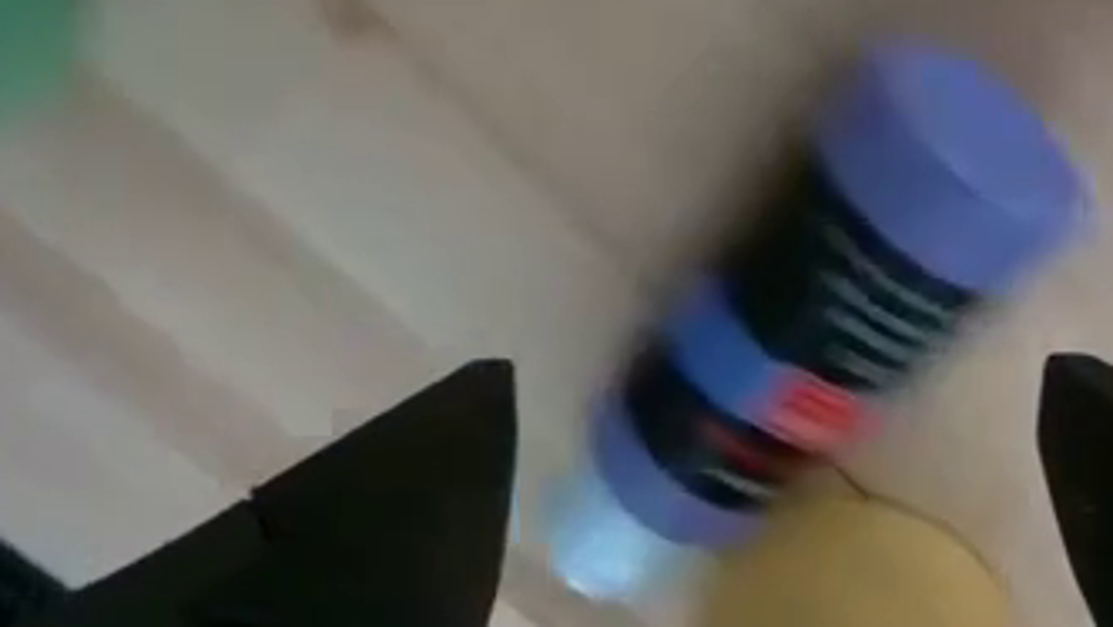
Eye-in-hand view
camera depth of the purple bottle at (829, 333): 13.7 centimetres
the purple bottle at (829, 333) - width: 3.0 centimetres
